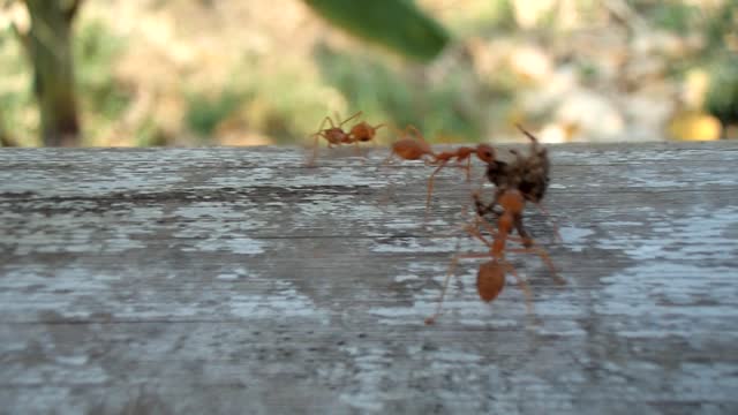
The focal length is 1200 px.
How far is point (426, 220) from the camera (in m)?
0.090
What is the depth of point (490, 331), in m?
0.077
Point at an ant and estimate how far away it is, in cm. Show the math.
Location: (497, 251)
Endpoints: (432, 323), (525, 198)
Apparent span = sqrt((525 - 432)^2 + (323 - 198)^2) = 156 px
Physical span ≈ 1.1 cm
Distance from the camera = focal length * physical span / apparent span = 1200 * 1.1 / 156 = 8.5 cm
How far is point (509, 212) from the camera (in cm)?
8.8
